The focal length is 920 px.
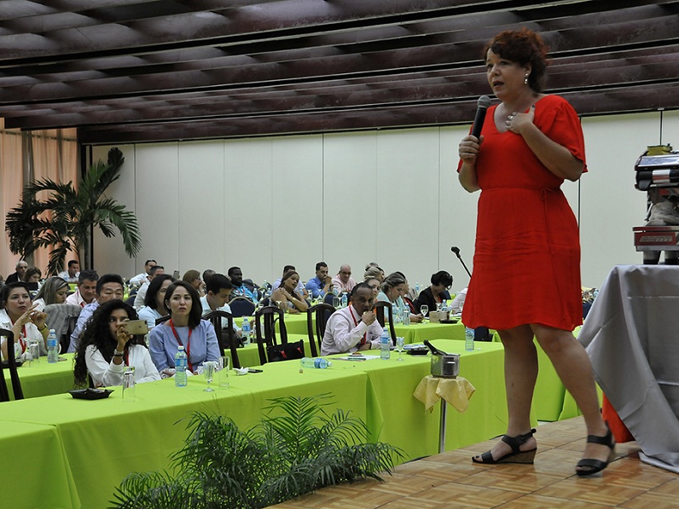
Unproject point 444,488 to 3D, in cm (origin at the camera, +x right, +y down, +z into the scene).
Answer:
(28, 63, 249)

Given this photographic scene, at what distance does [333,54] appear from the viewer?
32.8 feet

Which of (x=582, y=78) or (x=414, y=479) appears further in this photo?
(x=582, y=78)

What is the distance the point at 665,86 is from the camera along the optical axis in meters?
12.6

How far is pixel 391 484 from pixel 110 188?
1671 centimetres

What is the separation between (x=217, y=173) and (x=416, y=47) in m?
8.39

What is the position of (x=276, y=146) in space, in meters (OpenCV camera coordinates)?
(-1.13, -1.96, 16.67)

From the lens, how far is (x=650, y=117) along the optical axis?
44.2 ft

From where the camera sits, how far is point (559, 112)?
258cm

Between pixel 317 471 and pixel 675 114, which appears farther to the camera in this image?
pixel 675 114

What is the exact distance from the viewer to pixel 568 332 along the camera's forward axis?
263 cm

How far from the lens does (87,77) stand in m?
11.7

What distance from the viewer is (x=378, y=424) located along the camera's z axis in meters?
4.34

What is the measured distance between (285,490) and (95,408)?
0.99 m

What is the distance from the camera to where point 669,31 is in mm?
8599

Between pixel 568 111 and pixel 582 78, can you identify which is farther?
pixel 582 78

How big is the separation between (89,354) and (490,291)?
2588mm

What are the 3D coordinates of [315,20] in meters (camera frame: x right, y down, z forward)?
(-0.22, -2.08, 8.19)

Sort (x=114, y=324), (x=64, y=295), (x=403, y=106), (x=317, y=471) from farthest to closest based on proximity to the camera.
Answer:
(x=403, y=106) > (x=64, y=295) > (x=114, y=324) > (x=317, y=471)

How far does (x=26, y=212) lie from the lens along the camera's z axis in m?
15.7

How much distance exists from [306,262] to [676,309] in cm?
1370

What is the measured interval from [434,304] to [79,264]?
998cm

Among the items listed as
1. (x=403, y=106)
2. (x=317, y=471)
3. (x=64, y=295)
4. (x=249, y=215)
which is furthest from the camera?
(x=249, y=215)
